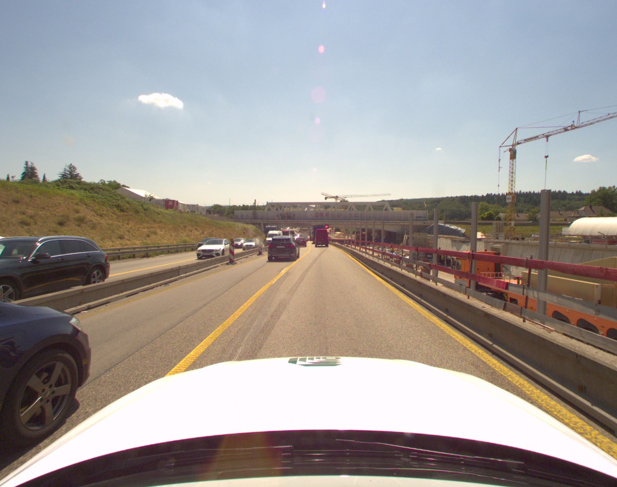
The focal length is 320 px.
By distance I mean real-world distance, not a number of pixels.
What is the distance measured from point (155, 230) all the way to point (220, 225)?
2943 cm

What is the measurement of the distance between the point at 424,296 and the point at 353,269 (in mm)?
7745

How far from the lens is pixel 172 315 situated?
629 centimetres

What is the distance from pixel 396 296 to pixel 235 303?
3.95 metres

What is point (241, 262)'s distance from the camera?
1991 centimetres

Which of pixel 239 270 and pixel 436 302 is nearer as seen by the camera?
pixel 436 302

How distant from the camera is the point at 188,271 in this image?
12872 mm

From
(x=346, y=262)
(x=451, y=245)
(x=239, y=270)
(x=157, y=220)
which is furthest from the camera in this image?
(x=451, y=245)

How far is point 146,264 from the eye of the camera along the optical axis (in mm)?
19938

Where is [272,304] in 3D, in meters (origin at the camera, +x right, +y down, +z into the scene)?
(-0.81, 1.33, 7.08)

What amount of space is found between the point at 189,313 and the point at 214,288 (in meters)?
3.13

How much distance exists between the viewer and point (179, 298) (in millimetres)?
8046

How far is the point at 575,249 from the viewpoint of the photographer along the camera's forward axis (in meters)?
36.3

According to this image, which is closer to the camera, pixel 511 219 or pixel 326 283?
pixel 326 283

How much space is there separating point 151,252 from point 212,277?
705 inches

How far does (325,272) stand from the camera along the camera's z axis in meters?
13.5

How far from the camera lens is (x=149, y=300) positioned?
785 cm

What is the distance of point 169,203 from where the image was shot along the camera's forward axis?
68283mm

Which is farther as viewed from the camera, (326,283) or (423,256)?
(423,256)

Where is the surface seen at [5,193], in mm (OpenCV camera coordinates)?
(-23632, -3846, 25022)

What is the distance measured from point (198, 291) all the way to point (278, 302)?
300 cm

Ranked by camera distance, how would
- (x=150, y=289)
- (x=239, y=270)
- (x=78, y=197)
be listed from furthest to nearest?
(x=78, y=197) → (x=239, y=270) → (x=150, y=289)

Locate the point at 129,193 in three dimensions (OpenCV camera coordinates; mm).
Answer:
(-36691, -10106, 65512)
